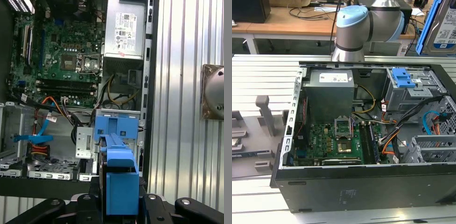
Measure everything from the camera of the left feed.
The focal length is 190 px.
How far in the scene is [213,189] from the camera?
540 mm

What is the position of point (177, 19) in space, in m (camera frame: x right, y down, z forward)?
(0.194, -0.274, 0.555)

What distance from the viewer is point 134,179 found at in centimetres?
11.5

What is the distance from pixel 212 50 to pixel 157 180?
0.413m

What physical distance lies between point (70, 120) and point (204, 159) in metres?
0.397

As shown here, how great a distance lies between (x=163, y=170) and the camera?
0.533m

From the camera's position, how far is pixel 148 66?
36.5 cm

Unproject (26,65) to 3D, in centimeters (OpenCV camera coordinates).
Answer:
(-23.6, -12.6, 49.6)

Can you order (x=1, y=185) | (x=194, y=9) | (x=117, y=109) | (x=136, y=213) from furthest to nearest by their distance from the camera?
(x=194, y=9), (x=117, y=109), (x=1, y=185), (x=136, y=213)

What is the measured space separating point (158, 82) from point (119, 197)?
471 millimetres

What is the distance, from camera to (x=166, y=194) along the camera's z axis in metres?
0.530

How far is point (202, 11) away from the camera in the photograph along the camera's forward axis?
1.842 ft

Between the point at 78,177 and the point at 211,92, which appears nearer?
the point at 78,177

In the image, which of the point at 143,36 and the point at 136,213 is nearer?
the point at 136,213

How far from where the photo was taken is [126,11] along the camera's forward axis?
0.377m

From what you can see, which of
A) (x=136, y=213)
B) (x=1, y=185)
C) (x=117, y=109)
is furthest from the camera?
(x=117, y=109)

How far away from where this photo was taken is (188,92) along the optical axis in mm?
547

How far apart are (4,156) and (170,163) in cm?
43.1

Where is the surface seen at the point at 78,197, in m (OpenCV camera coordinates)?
(-0.021, 0.054, 0.114)

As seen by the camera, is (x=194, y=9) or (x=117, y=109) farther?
(x=194, y=9)

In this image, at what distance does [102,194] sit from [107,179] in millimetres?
10

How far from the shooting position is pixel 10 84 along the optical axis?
487mm

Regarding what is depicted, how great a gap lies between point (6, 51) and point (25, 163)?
11.82 inches
